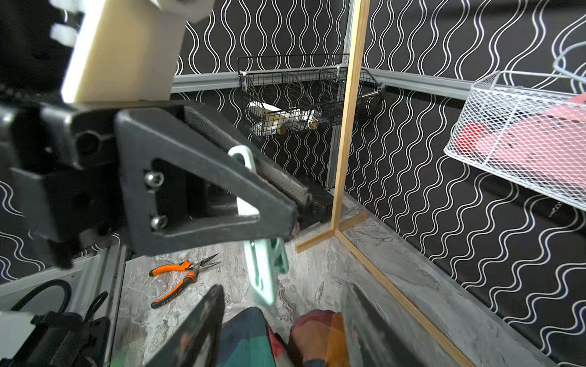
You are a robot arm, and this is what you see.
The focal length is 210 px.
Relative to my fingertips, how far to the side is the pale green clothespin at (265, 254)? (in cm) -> 1.1 cm left
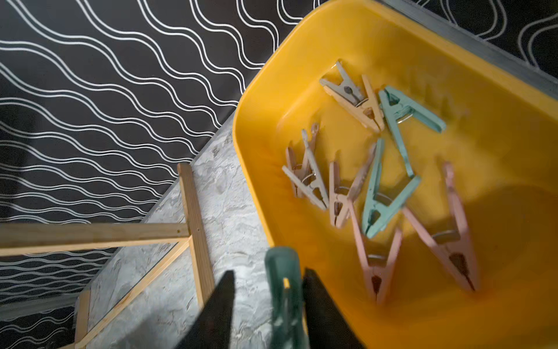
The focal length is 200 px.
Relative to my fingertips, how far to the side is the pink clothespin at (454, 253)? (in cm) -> 12.3 cm right
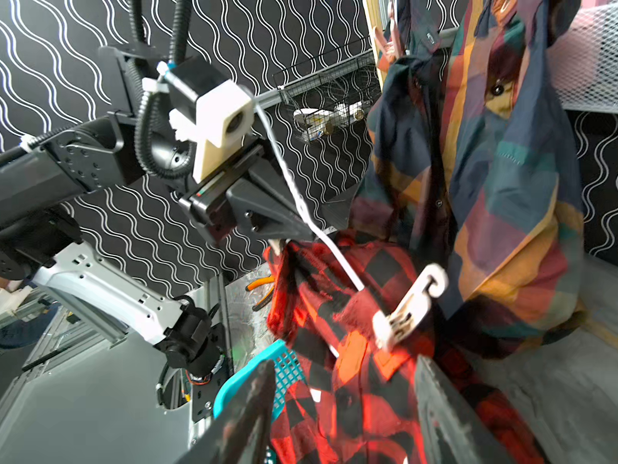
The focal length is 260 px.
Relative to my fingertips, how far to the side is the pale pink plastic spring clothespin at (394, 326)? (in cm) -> 3.3 cm right
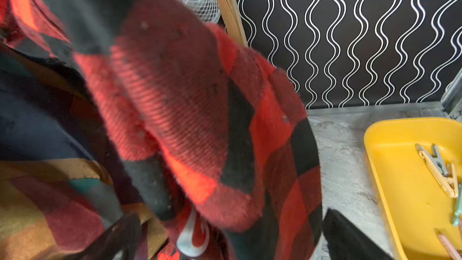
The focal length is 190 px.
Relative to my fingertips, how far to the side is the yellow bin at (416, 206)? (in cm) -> 30.6 cm right
